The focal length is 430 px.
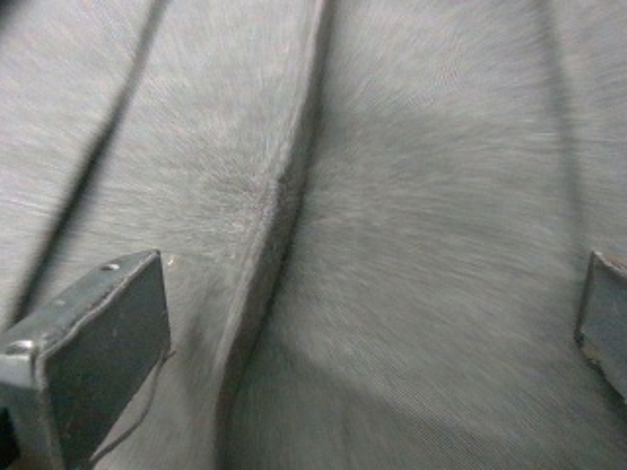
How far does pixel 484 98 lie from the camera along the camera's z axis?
132 mm

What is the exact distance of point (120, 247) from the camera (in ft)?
0.431

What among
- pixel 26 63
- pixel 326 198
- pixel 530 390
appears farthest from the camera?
pixel 26 63

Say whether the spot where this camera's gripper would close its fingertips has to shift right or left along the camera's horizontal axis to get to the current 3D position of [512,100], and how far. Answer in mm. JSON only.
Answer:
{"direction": "right", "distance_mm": 48}

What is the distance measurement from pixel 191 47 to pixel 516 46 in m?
0.115

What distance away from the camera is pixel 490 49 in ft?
0.447

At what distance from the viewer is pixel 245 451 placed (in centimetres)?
9.3

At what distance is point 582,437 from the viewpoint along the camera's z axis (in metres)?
0.083

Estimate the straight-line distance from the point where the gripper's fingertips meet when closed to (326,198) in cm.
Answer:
2.3

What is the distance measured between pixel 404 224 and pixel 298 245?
1.21 inches

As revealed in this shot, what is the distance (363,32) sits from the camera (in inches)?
5.85

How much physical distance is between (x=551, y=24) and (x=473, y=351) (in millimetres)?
108

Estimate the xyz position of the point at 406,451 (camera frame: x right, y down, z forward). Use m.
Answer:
(0.019, 0.045, 0.087)

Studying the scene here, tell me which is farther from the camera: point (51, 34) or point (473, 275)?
point (51, 34)

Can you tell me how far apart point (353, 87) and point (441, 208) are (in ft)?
0.166

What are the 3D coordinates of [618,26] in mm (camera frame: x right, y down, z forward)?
(96, -66, 129)

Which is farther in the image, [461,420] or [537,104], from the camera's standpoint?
[537,104]

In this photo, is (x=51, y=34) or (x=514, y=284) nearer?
(x=514, y=284)

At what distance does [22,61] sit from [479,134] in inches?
7.01

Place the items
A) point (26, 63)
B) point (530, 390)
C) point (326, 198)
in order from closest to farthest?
1. point (530, 390)
2. point (326, 198)
3. point (26, 63)

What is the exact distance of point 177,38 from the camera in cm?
16.4

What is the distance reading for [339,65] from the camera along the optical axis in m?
0.146

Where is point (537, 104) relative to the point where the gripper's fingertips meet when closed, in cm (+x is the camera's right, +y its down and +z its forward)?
(5.5, -4.7, 1.6)

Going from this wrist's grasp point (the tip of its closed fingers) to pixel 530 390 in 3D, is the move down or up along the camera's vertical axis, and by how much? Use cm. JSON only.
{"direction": "down", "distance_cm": 2.7}

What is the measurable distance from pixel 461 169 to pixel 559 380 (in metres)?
0.065

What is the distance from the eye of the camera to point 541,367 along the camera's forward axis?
0.292 feet

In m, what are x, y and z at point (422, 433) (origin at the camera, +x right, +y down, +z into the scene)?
(0.023, 0.042, 0.088)
